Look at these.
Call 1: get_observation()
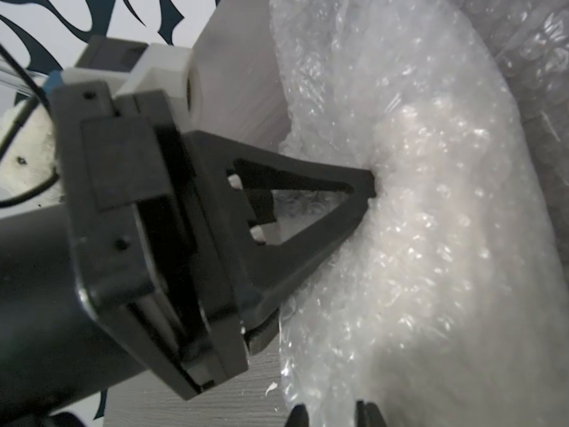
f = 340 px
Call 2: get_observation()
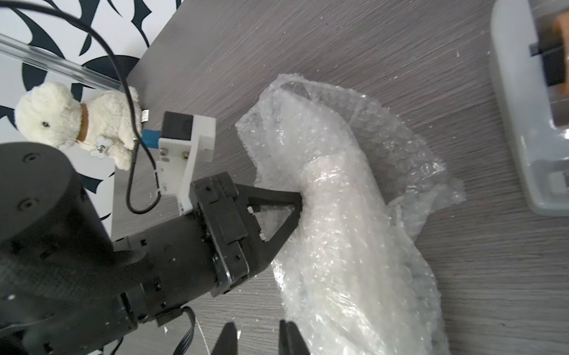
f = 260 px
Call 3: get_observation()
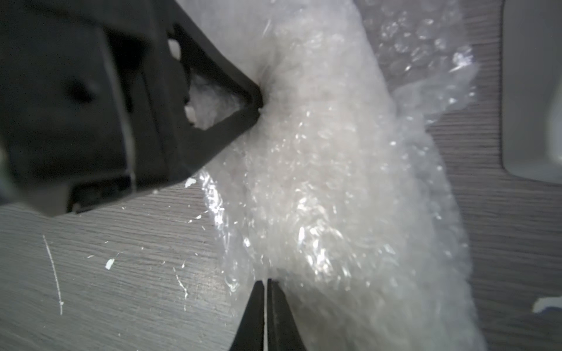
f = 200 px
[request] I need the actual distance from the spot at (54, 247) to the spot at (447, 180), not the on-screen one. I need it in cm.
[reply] Close to 34.6 centimeters.
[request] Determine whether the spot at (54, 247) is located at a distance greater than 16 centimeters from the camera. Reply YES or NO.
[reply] YES
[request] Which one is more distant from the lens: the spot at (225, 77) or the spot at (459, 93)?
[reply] I'd go with the spot at (459, 93).
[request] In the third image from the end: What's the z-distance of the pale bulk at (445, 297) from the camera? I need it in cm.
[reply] The pale bulk at (445, 297) sits about 9.3 centimeters away.
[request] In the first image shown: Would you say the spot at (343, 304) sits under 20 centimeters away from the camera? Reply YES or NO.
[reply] YES
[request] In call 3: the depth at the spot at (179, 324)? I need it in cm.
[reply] Approximately 15.5 centimeters.
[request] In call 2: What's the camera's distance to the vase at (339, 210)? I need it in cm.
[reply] I'd say 18.3 centimeters.
